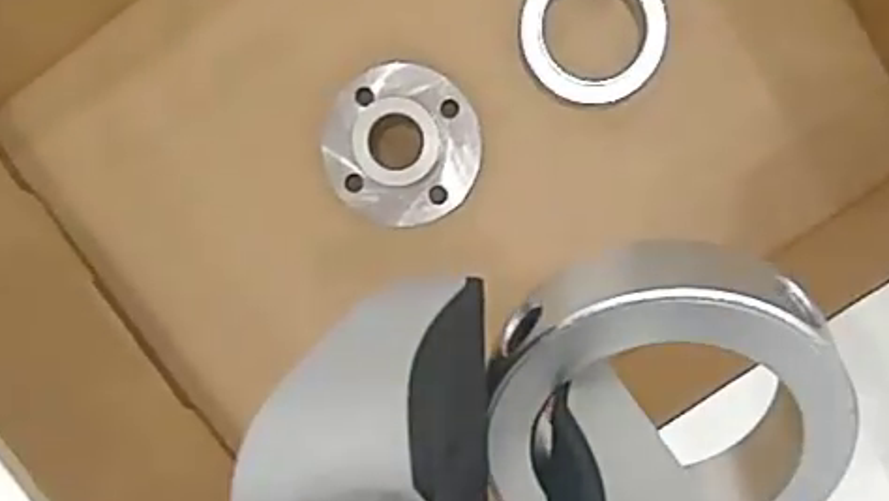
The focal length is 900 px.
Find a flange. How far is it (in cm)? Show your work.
Location: (404, 147)
Edges: (362, 219), (443, 73)
Apparent size = sqrt((443 - 362)^2 + (219 - 73)^2) = 167 px
Real size: about 5.8 cm
Distance = focal length * real size / apparent size = 900 * 5.8 / 167 = 31.3 cm
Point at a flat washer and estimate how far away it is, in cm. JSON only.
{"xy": [595, 30], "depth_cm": 31.2}
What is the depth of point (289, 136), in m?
0.320
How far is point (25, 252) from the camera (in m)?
0.303
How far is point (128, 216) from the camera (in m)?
0.324
